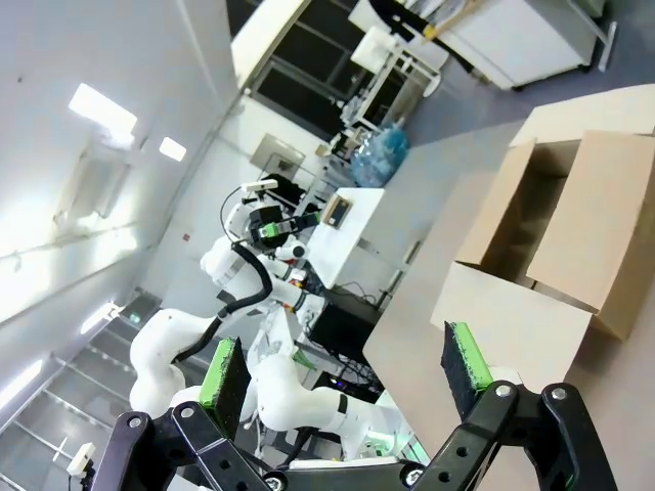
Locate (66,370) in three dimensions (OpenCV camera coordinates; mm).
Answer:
(-2790, 1239, 3152)

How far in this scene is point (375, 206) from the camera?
70.56 inches

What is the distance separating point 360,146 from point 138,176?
2545mm

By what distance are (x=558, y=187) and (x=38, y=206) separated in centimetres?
286.2

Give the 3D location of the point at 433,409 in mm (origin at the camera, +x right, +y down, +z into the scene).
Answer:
(203, 300, 660)

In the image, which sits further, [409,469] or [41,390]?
[41,390]

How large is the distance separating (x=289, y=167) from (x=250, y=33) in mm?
2046

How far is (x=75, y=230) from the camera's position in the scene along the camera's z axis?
8.795ft

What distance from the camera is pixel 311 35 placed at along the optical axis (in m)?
4.815

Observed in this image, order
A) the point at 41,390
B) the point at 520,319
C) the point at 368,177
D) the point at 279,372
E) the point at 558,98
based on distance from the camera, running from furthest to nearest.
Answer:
the point at 368,177 → the point at 41,390 → the point at 558,98 → the point at 279,372 → the point at 520,319

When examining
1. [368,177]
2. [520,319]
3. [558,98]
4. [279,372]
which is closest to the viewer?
[520,319]

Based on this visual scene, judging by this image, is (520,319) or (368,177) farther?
(368,177)

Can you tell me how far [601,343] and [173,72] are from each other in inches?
141.90

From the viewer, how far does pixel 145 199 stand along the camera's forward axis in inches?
152.08

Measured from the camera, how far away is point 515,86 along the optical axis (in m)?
2.500

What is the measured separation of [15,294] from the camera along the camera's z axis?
6.930 feet

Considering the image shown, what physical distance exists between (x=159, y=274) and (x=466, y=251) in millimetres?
5072

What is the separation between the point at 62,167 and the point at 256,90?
11.136 ft

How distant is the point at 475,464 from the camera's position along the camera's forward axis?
2.78 inches

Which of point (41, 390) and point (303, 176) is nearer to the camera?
point (41, 390)

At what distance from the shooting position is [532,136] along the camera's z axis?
1.961ft

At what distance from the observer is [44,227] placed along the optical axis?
221.7 centimetres

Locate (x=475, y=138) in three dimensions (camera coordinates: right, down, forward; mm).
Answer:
(1240, -977, 2886)
